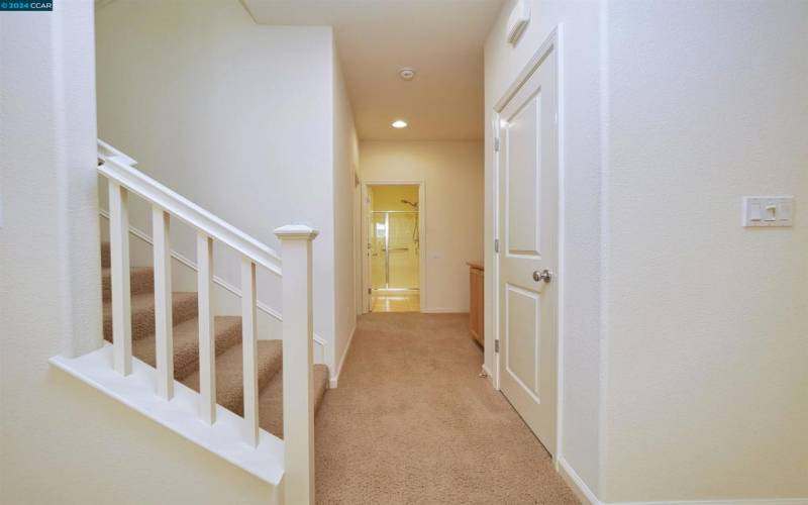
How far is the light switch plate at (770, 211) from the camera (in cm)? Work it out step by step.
Edge pixels: (742, 211), (793, 211)
Real size ≈ 17.9 cm
Size in pixels = 793 - 742 = 51 px
Focal length ≈ 360 px
Distance = focal length · real size / size in pixels = 360 · 17.9 / 51 = 126.4 cm
